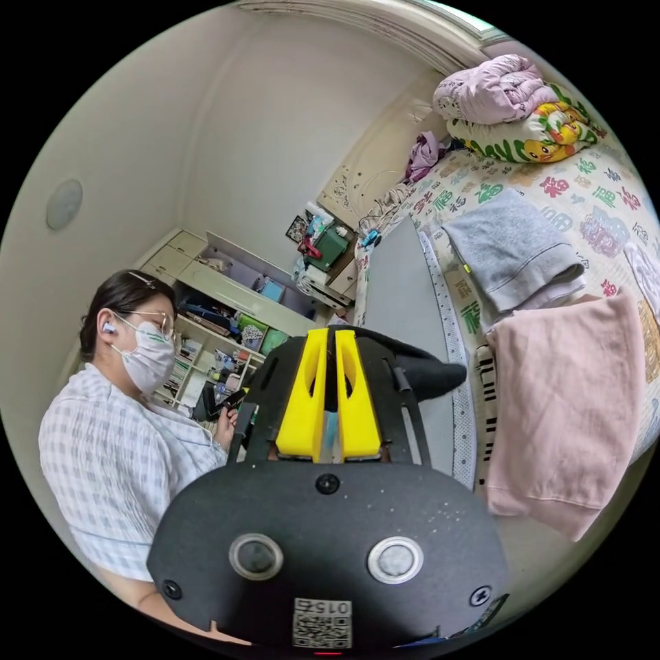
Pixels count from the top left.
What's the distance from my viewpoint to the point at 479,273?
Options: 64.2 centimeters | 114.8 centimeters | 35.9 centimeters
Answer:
35.9 centimeters
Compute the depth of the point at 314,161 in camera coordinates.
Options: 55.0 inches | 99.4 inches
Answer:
55.0 inches
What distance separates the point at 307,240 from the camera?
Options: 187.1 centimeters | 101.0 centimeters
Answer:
187.1 centimeters
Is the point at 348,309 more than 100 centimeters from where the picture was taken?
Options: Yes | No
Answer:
Yes
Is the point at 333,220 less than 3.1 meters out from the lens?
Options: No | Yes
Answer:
Yes
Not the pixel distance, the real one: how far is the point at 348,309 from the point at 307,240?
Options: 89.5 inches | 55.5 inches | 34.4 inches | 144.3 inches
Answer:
34.4 inches
